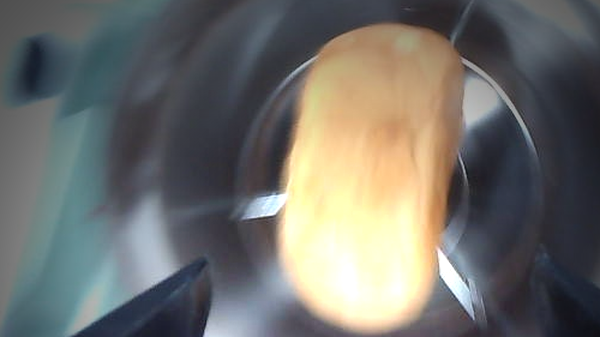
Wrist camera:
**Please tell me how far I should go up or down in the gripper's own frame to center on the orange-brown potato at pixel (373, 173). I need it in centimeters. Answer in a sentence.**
That's 1.1 cm up, gripper frame.

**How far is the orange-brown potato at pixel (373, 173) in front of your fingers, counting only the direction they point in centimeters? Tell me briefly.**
About 3.2 cm, forward only.

